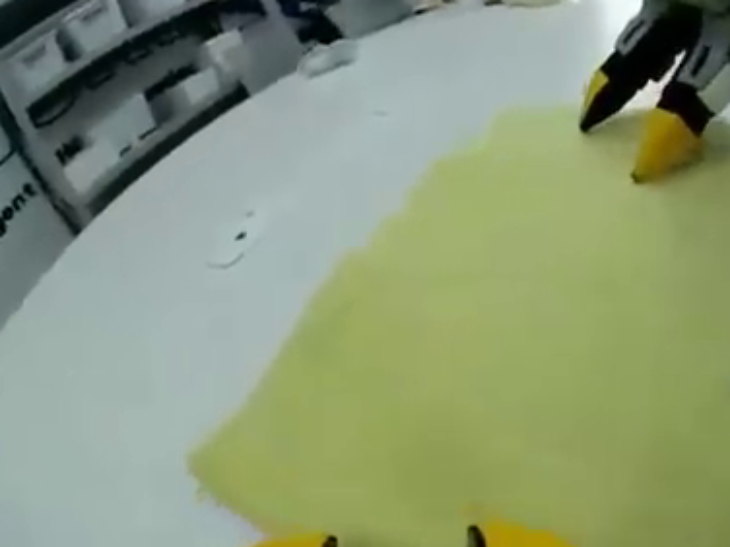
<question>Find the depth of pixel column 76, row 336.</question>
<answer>The camera is 342 millimeters from pixel column 76, row 336.</answer>
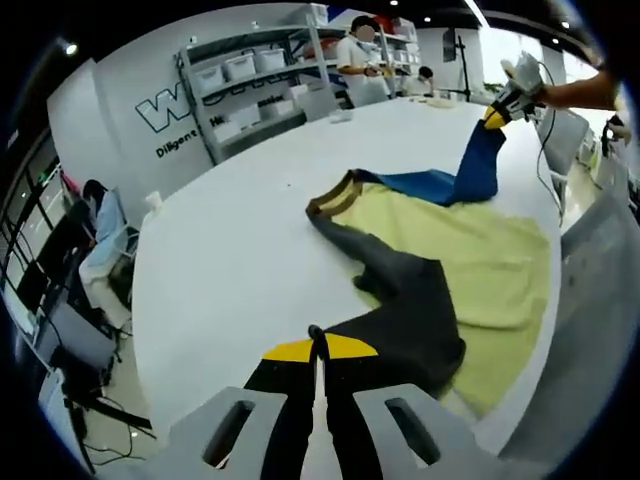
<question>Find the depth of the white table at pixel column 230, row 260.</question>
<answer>The camera is 347 millimeters from the white table at pixel column 230, row 260.</answer>
